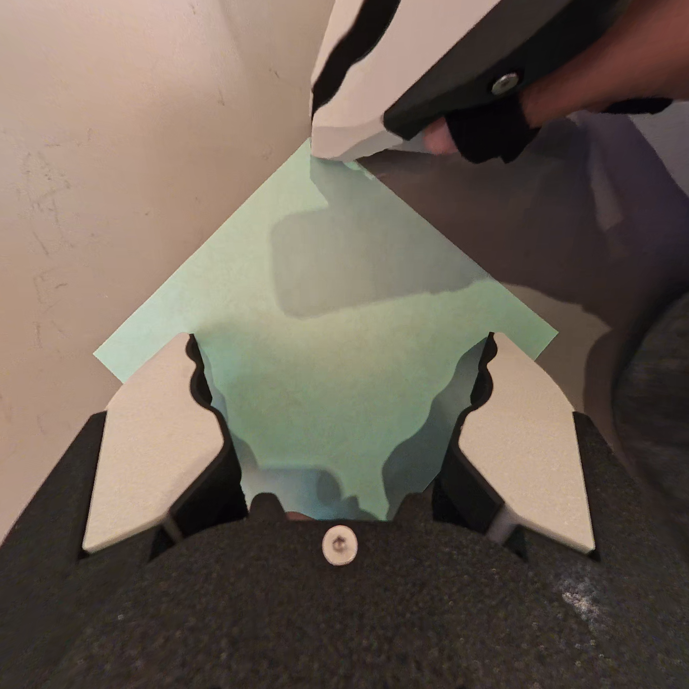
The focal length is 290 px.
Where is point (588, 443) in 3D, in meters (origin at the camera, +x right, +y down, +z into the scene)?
(0.060, 0.024, 0.071)

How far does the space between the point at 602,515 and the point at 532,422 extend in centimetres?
2.3

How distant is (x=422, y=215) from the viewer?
0.142 metres

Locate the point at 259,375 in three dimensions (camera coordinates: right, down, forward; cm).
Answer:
(-3.9, 1.4, 13.4)

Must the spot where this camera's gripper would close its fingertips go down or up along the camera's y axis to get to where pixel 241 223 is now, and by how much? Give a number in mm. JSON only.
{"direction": "up", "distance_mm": 49}

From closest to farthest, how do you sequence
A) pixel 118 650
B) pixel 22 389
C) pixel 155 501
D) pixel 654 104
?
1. pixel 118 650
2. pixel 155 501
3. pixel 654 104
4. pixel 22 389

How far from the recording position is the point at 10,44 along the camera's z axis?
0.149 meters

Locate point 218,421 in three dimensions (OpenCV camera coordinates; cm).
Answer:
(-3.3, 2.0, 7.6)

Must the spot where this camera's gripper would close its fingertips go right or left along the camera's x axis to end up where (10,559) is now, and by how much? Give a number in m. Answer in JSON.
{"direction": "left", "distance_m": 0.057}

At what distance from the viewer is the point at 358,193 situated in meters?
0.143

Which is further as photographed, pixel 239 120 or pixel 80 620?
pixel 239 120

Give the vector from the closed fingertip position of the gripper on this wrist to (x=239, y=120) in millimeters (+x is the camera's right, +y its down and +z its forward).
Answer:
(-52, -103, 3)

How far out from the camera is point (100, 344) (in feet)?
0.441

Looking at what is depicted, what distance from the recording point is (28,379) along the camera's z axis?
132 millimetres

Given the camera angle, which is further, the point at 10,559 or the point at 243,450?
the point at 243,450

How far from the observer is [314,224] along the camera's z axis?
0.141 metres

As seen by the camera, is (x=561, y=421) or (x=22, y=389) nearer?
(x=561, y=421)

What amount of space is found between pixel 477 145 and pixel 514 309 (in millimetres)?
72

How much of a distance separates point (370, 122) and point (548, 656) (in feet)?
0.437

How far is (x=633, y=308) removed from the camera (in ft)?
0.451

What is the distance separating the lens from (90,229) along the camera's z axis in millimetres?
140

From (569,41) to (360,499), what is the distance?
0.511 feet

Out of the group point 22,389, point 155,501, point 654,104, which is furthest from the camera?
point 22,389

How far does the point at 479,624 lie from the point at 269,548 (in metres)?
0.033

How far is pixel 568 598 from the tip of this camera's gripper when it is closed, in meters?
0.115

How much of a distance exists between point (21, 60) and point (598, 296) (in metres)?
0.312

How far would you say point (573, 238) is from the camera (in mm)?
141
